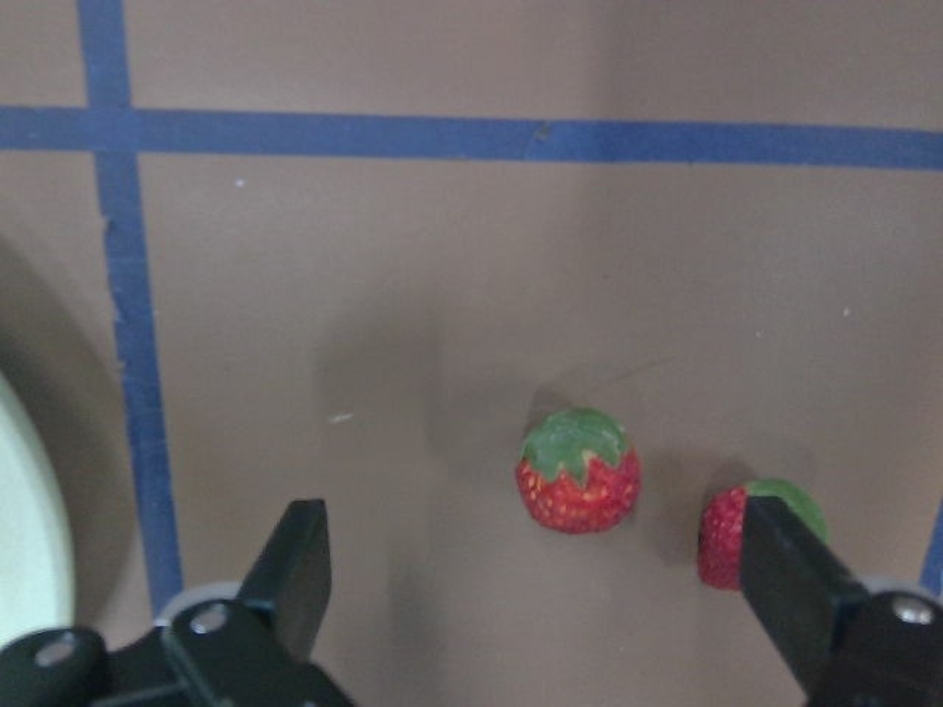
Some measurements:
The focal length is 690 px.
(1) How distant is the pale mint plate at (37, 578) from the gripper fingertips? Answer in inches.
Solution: 4.9
